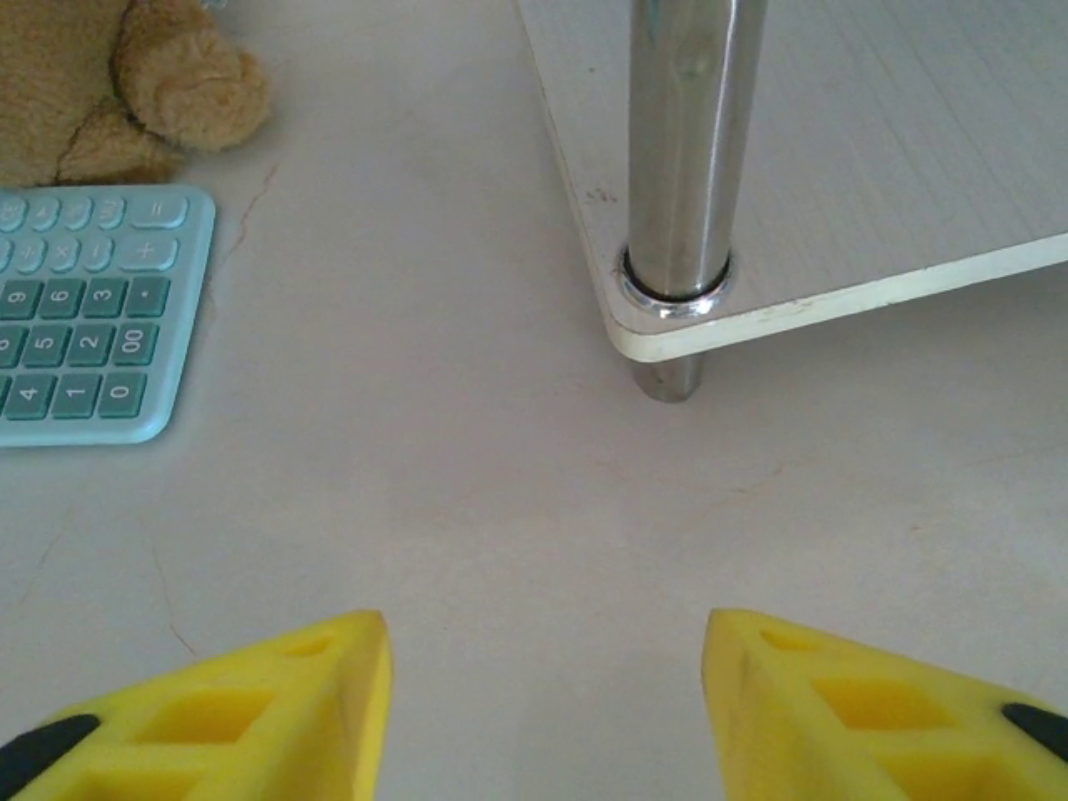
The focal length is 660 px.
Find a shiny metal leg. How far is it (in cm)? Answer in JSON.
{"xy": [695, 49], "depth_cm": 10.1}
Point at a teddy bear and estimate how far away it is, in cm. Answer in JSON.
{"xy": [117, 87], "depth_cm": 28.6}
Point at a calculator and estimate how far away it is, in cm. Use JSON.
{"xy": [102, 262], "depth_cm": 26.7}
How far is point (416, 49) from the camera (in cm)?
31.8
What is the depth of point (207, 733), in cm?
7.2
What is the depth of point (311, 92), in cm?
31.6
